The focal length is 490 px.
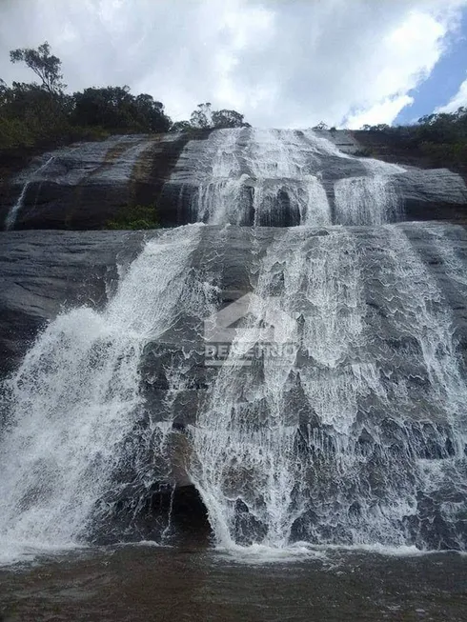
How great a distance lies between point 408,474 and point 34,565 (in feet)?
18.4

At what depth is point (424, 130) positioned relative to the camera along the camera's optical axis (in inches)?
1011

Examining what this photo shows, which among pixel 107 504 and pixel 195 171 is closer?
pixel 107 504

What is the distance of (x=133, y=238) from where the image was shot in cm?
1384

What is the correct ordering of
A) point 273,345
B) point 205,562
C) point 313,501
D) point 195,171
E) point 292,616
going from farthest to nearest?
point 195,171, point 273,345, point 313,501, point 205,562, point 292,616

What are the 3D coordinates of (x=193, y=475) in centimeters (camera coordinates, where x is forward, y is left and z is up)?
(790, 64, -268)

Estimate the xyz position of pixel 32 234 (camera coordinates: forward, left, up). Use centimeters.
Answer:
(1431, 591, 225)

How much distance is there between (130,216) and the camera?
17.2 m

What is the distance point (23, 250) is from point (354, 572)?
1156 cm

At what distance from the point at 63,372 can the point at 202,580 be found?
5693 millimetres

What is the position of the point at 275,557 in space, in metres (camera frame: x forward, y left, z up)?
(6.41, -0.56, -3.26)

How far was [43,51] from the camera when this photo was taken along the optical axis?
115 feet

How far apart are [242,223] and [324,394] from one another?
8.86m

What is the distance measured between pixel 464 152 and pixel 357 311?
1360 cm

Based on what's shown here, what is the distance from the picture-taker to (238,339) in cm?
1035

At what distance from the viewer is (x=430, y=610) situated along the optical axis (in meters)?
4.96

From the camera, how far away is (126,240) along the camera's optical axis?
45.0 feet

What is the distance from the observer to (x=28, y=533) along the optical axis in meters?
7.16

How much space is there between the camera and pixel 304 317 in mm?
10750

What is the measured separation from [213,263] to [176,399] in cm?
425

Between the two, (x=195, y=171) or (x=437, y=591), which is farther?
(x=195, y=171)

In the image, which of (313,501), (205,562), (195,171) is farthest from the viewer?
(195,171)

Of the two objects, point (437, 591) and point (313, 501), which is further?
point (313, 501)
